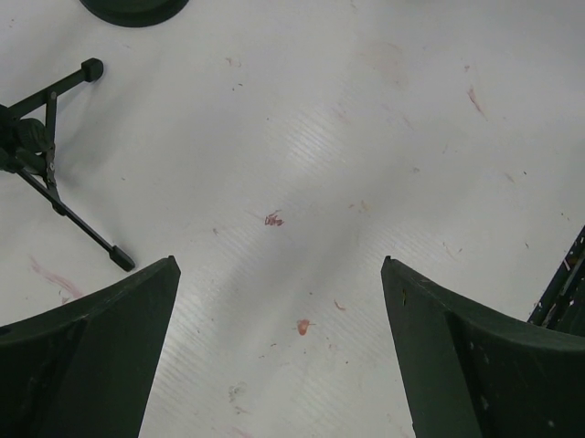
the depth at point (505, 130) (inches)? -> 13.7 in
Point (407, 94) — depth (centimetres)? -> 34.2 cm
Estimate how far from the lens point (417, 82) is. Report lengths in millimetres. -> 346 mm
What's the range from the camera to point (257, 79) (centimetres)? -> 32.7 cm
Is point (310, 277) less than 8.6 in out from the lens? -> No
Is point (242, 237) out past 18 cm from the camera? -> Yes
